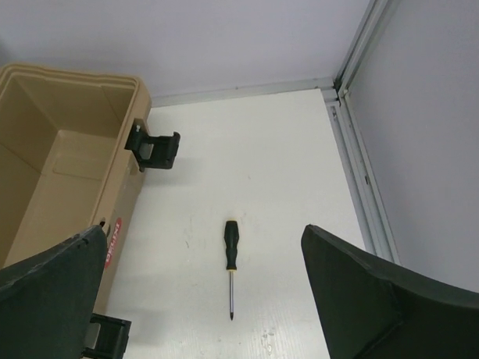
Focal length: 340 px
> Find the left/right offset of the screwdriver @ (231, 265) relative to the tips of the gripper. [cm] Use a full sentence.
The lateral shift required before the jaws line up with the screwdriver @ (231, 265) is 3.9 cm right.
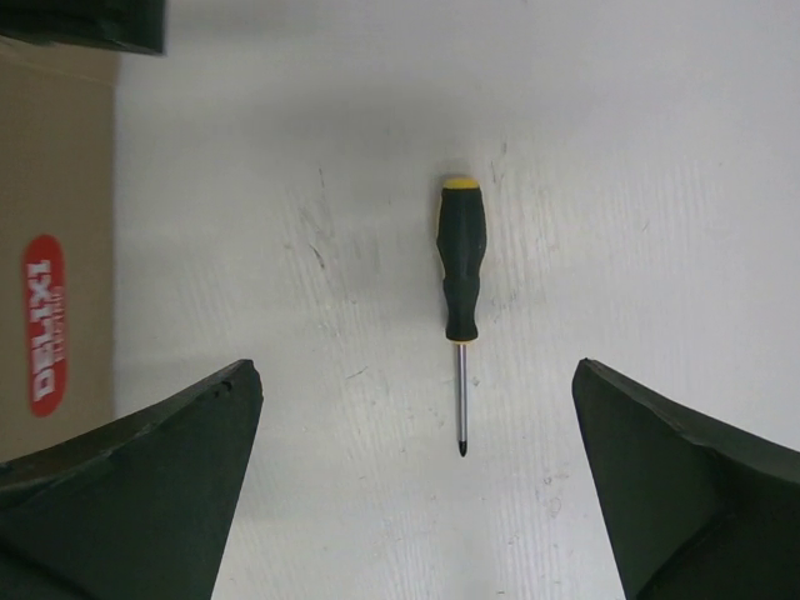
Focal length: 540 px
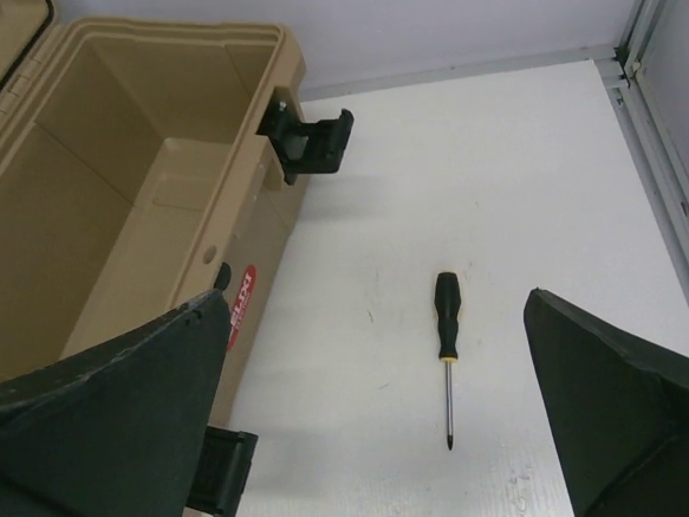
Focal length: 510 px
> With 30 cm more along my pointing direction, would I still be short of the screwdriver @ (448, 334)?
no
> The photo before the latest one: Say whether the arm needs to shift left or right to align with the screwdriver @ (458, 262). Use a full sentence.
Relative to the gripper, the screwdriver @ (458, 262) is on the right.
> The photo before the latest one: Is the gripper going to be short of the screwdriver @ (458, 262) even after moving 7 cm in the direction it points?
yes
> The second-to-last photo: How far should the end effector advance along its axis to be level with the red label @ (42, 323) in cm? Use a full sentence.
Along the gripper's pointing direction, the red label @ (42, 323) lies ahead of the fingertips by 5.2 cm.
